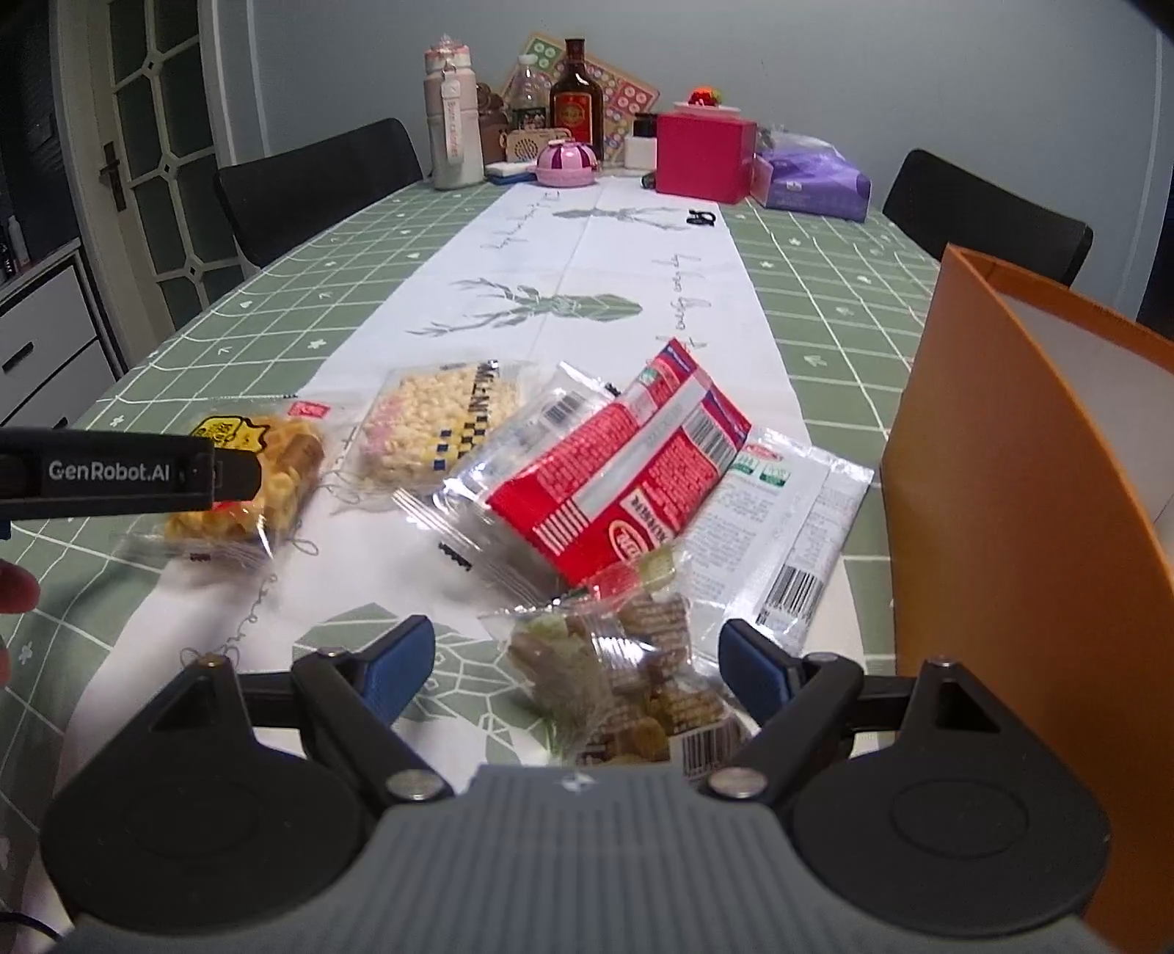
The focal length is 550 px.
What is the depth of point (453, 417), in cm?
24.6
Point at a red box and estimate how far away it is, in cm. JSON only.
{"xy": [703, 153], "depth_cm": 61.6}
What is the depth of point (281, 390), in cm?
31.2
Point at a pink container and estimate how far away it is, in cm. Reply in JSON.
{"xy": [564, 164], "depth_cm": 68.3}
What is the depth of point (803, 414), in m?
0.28
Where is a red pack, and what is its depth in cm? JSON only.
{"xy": [621, 485], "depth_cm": 19.8}
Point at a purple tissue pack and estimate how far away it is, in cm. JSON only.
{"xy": [800, 173], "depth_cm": 60.0}
